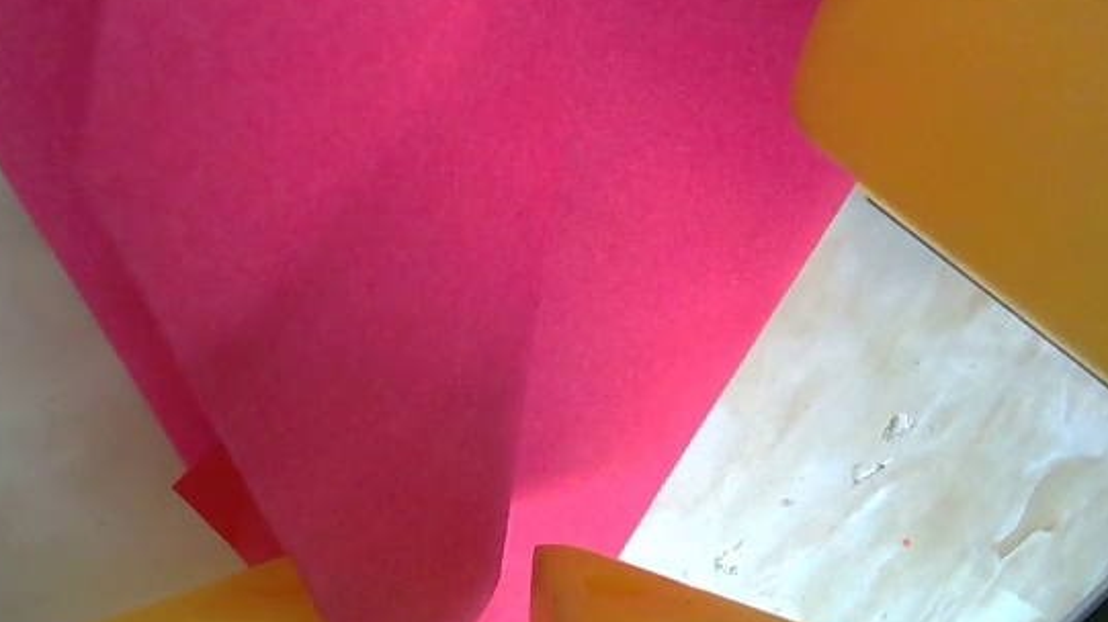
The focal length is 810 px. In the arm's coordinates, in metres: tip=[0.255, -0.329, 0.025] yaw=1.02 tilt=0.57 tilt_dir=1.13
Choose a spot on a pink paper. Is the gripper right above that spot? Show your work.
Pink paper: pixel (381, 97)
Spot straight below the gripper: (454, 581)
Offset right in the image ≈ -0.006 m
Offset up in the image ≈ 0.056 m
Image right, in the arm's axes = (cos(yaw), sin(yaw)) = (cos(1.02), sin(1.02)) = (0.523, 0.852)
Image up, in the arm's axes = (-sin(yaw), cos(yaw)) = (-0.852, 0.523)
Move = offset right × image right + offset up × image up = -0.006 × (0.523, 0.852) + 0.056 × (-0.852, 0.523) = (-0.051, 0.024) m
Target = tip + move = (0.255, -0.329) + (-0.051, 0.024) = (0.204, -0.305) m
Distance to move = √((-0.051)² + 0.024²) = 0.056 m
Lined up (within 0.02 m)? 0.056 ≥ 0.02, so no
